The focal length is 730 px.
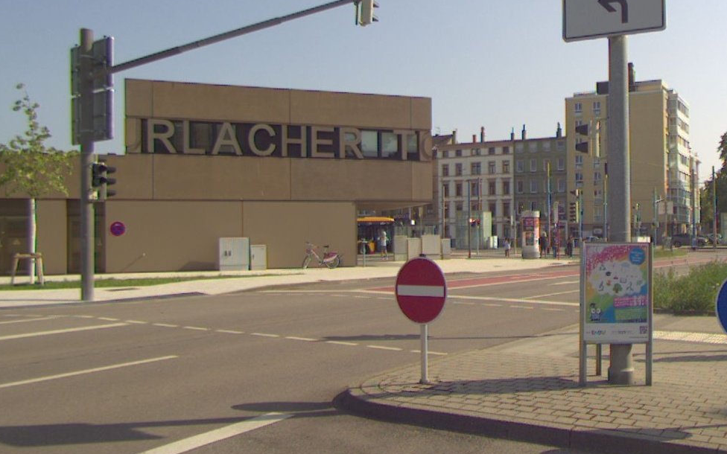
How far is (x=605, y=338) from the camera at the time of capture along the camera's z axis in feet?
20.7

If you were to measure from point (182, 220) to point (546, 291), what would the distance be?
1869cm

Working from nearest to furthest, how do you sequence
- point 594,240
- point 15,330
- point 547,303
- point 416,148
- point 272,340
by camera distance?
point 594,240 → point 272,340 → point 15,330 → point 547,303 → point 416,148

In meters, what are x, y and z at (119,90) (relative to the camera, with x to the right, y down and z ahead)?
(-9.48, -5.23, 31.19)

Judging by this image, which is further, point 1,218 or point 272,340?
point 1,218

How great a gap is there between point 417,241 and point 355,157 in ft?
36.1

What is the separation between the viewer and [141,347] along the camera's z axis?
942cm

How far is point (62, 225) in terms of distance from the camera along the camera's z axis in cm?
3110

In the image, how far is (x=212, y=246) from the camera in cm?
3198

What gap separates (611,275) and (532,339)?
348cm

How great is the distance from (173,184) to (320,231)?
6240 millimetres

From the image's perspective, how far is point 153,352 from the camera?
9.20 metres

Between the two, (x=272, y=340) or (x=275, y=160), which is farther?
(x=275, y=160)

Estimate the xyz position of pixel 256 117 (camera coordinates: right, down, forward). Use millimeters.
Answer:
(-4388, -4492, 32424)

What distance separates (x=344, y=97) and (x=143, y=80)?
319 inches

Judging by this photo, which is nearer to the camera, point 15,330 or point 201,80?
point 15,330

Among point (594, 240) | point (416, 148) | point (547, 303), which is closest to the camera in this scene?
point (594, 240)

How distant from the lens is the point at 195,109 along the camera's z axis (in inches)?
1255

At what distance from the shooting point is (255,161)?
106 ft

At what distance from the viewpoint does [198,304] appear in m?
14.5

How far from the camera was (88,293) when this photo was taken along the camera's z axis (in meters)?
18.8

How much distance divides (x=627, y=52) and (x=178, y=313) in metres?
9.07

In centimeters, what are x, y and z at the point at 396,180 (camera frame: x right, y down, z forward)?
(160, -204, 3375)
